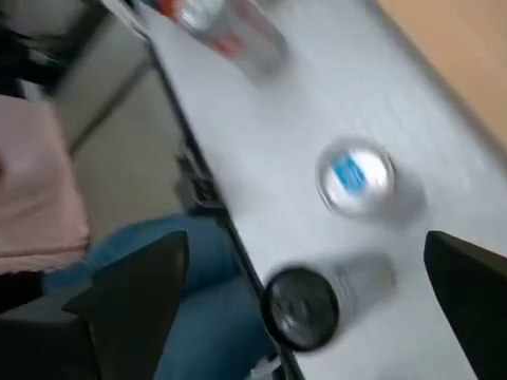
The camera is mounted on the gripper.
fingertip plane to the tall can located at (228, 24) (m) ... 0.272
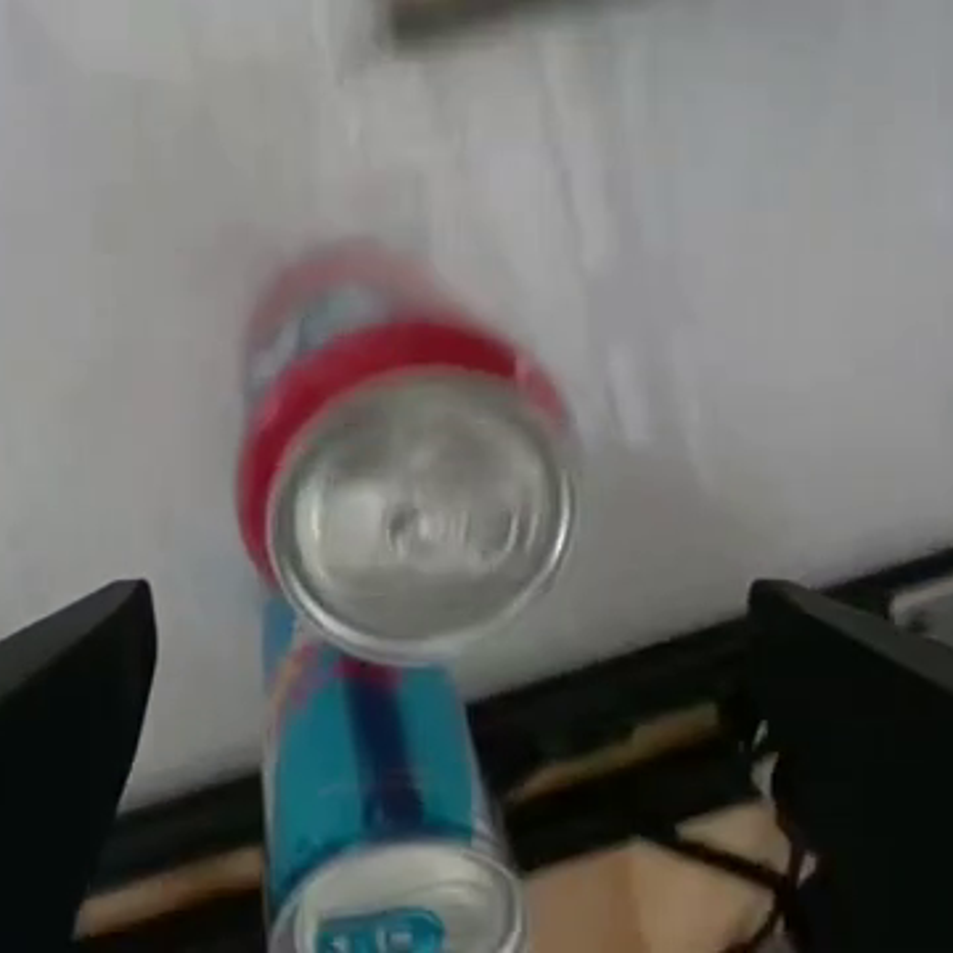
fingertip plane to the red canned beverage (m) ... 0.043
